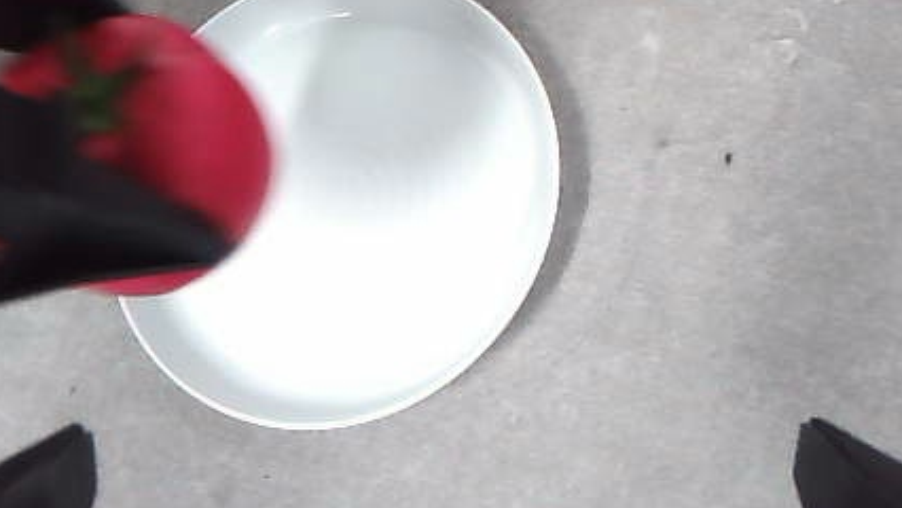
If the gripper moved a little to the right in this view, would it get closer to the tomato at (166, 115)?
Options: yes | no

no

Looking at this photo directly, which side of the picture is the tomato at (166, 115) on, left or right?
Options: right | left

left

